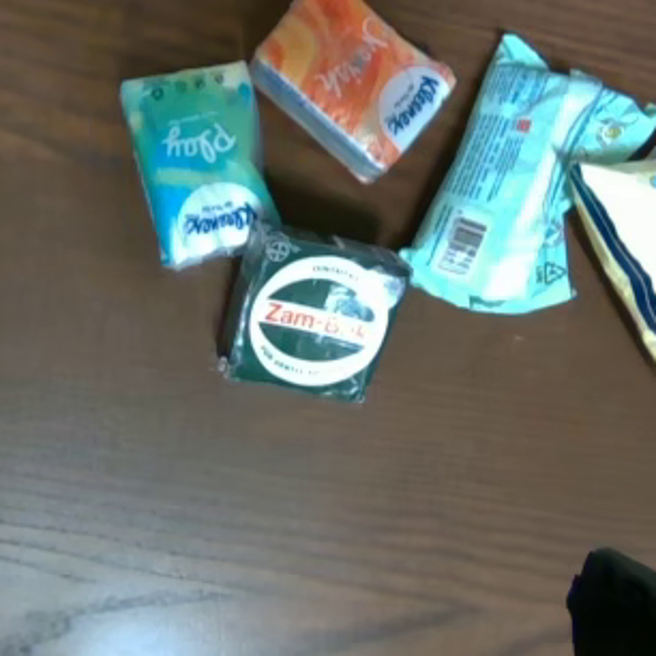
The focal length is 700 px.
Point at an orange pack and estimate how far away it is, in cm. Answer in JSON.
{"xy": [356, 84], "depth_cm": 28.4}
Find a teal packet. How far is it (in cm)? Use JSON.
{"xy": [552, 118], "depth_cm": 29.2}
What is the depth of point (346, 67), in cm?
28.4
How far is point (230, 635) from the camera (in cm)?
31.0
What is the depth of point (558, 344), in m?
0.330
